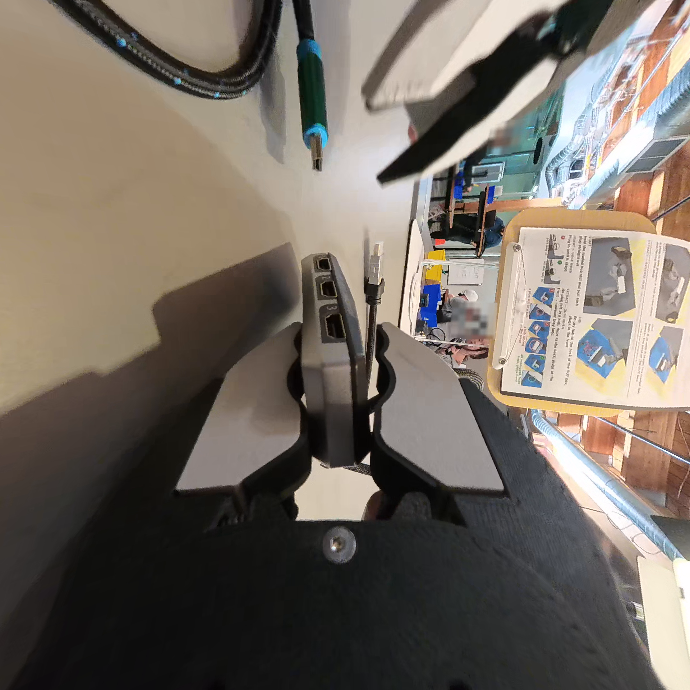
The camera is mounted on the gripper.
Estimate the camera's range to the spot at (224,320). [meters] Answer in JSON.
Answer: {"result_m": 0.113}
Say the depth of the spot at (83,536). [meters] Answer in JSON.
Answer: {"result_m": 0.075}
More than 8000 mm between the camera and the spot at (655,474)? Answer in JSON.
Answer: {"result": false}
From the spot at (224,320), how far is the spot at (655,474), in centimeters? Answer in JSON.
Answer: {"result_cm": 518.6}
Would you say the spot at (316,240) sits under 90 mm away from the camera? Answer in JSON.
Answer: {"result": false}
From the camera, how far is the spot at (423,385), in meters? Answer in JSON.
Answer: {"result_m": 0.090}
